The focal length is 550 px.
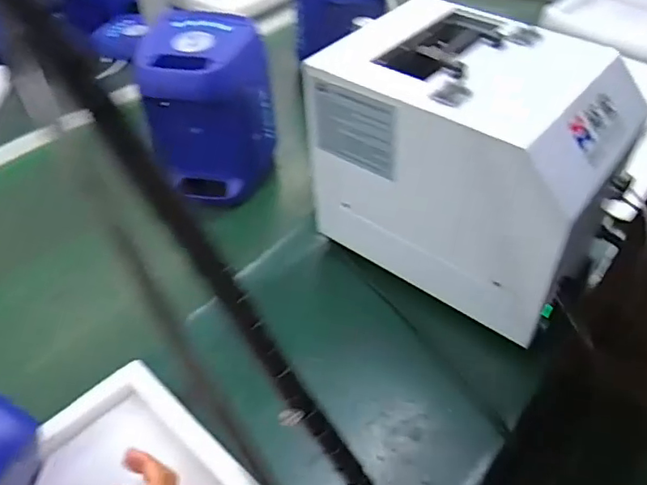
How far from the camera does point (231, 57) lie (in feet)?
2.487

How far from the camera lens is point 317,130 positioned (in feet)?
2.195

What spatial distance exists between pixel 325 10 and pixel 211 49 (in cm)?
33.5

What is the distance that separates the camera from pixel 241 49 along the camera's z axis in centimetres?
77.3

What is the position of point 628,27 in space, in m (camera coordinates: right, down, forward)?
(0.747, -0.527, 1.284)

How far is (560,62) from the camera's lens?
0.602 meters

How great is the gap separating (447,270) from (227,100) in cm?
39.6

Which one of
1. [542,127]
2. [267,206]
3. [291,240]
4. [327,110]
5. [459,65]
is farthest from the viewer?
[267,206]

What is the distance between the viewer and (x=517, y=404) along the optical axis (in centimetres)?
61.1

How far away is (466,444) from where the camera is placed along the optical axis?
58.7cm

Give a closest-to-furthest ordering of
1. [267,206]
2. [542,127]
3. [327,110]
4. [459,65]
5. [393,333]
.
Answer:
[542,127] → [459,65] → [327,110] → [393,333] → [267,206]

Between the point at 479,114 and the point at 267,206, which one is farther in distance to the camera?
the point at 267,206

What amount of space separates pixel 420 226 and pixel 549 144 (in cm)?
19.2

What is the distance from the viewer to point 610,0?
138.6 cm

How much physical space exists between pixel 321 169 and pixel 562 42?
33.6 centimetres

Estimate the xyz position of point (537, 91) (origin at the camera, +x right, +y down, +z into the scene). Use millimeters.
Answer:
(229, -162, 569)

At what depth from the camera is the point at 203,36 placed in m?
0.788

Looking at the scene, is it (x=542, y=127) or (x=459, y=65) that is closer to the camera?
(x=542, y=127)

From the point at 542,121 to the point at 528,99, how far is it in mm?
43

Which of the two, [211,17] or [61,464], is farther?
[211,17]

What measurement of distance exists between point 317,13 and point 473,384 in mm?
751

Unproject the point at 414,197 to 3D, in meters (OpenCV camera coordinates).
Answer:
(0.109, -0.054, 0.654)

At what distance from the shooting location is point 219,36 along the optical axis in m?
0.792
